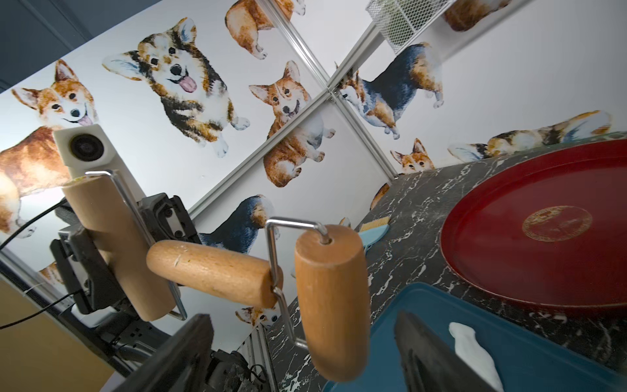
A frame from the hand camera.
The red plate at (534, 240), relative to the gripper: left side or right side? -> Hmm, right.
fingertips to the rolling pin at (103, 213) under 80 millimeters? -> no
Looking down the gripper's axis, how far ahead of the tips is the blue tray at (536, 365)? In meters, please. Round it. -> 0.07 meters forward.
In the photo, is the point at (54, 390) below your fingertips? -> Yes.
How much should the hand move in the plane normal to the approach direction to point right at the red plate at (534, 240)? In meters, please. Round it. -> Move 0.34 meters right and 0.11 meters down.
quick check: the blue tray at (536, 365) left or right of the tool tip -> Should be right.
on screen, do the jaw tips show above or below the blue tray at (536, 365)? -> The jaw tips appear above the blue tray at (536, 365) in the picture.
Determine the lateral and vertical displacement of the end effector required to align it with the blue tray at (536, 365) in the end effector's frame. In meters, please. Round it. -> Move 0.25 meters right and 0.16 meters down.
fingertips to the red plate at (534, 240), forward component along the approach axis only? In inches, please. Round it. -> Roughly 8 inches ahead of the tips.
